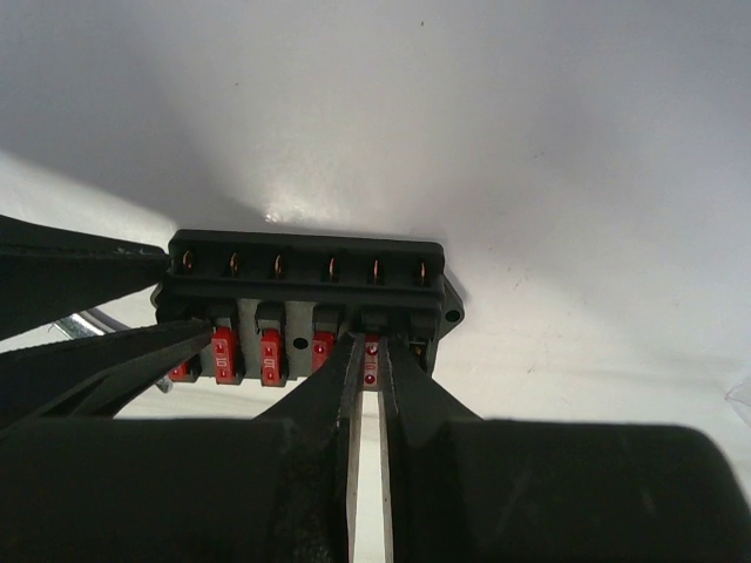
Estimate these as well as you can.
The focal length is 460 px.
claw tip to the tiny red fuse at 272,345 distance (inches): 1
